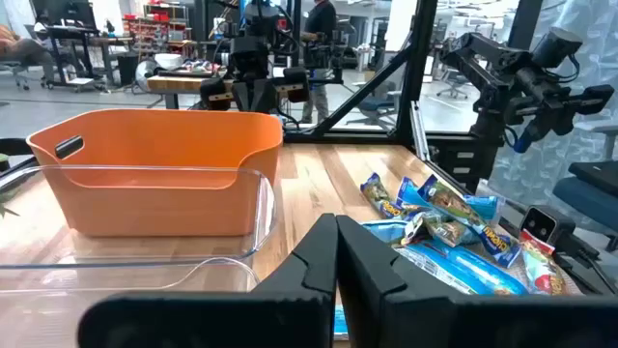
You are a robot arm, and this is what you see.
Input: Tell me the distance from the viewpoint to the point at (17, 30).
A. 283.3 inches B. 132.0 inches
Output: B
Input: Given 200 inches, is the point at (62, 81) nearer the camera than that?
A. Yes B. No
Output: A
Input: what depth is the point at (233, 219) at
A. 14.5 inches B. 28.3 inches C. 55.4 inches
Output: A
Input: Distance of the point at (402, 203) from the lens?
A. 7.9 inches B. 11.5 inches C. 16.6 inches
Output: C
Input: distance camera the point at (172, 265)
A. 13.7 inches B. 19.6 inches
Output: A
Input: Distance of the point at (366, 131) from camera < 60 inches?
A. No B. Yes
Output: B
Input: Is the camera more than 30 inches away from the point at (560, 14)?
A. Yes B. No
Output: A
